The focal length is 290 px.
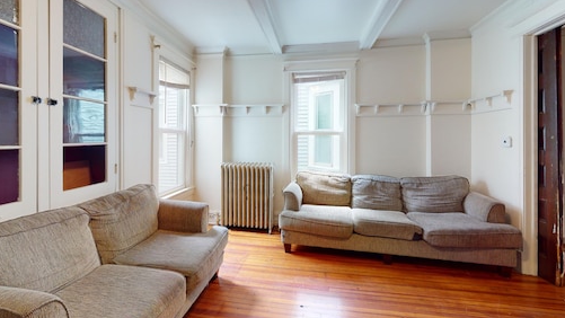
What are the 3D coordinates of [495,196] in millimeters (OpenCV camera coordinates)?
(2249, 406, 3206)

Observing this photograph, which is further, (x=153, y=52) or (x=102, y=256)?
(x=153, y=52)

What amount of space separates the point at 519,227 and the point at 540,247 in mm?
227

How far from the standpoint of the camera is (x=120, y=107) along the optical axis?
248 centimetres

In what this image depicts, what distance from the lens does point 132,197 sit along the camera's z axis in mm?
2218

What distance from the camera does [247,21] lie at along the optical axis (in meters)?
3.16

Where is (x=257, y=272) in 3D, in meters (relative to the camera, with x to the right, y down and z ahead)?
(-0.25, 1.07, 2.66)

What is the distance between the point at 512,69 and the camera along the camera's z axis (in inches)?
116

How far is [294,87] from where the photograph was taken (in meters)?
4.10

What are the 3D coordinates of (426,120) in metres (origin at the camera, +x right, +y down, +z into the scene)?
(1.82, -0.49, 3.81)

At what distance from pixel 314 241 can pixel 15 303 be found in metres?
2.50

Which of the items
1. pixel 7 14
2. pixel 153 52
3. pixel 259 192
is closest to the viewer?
pixel 7 14

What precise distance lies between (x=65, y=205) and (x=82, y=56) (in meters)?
1.12

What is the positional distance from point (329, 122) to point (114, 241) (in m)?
3.05

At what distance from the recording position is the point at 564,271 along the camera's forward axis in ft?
8.95

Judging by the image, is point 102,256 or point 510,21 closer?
point 102,256

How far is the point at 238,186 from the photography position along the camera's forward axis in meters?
3.83

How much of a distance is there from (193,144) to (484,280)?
11.9ft

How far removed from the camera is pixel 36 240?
1.43 meters

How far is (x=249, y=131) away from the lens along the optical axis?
4118 mm

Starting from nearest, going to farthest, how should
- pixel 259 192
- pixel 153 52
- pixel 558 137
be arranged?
pixel 558 137 → pixel 153 52 → pixel 259 192

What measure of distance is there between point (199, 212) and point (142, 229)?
467 millimetres
